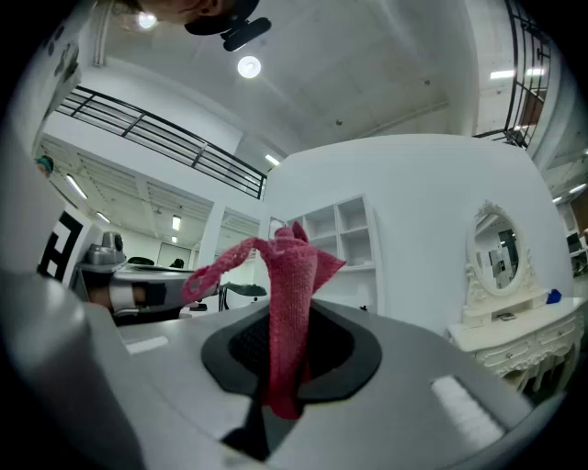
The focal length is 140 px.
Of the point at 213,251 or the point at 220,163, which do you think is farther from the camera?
the point at 220,163

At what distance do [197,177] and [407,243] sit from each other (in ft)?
9.742

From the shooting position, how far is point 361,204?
1206mm

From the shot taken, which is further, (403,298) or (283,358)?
(403,298)

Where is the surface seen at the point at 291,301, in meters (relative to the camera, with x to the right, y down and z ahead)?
(-0.003, 0.041, 0.078)

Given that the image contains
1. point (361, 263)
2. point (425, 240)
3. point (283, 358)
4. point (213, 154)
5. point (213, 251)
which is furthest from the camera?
point (213, 154)

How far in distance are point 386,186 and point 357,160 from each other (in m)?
0.549

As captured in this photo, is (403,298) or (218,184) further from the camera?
(218,184)

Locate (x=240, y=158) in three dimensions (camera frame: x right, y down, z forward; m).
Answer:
(-1.602, -2.090, 3.477)

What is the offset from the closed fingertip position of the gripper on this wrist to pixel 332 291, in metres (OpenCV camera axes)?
(0.354, 0.535, 1.192)

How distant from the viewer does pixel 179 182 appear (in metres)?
1.761

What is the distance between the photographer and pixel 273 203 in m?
2.544

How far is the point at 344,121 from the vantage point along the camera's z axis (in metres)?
3.345

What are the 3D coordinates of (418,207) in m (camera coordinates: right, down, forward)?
(1.029, -0.209, 0.949)

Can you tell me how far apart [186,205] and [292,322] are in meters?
3.564

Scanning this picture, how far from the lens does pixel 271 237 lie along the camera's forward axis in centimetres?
146.0

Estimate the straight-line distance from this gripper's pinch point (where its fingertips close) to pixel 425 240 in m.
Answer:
1.265

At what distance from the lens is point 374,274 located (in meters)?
1.074

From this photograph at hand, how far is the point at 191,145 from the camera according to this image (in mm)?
2093

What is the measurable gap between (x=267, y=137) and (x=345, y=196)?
328.8 cm

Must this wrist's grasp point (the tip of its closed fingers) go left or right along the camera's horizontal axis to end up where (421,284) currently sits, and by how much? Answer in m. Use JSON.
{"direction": "right", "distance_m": 0.942}

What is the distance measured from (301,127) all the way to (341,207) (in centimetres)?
378.7

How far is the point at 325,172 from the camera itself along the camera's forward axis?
1821mm

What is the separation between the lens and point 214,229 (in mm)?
2072

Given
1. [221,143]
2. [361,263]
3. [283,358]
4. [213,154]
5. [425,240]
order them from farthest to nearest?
1. [221,143]
2. [213,154]
3. [361,263]
4. [425,240]
5. [283,358]

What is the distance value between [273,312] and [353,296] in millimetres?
1297

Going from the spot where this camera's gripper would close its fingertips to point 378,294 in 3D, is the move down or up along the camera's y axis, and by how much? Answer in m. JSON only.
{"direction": "down", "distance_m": 0.386}
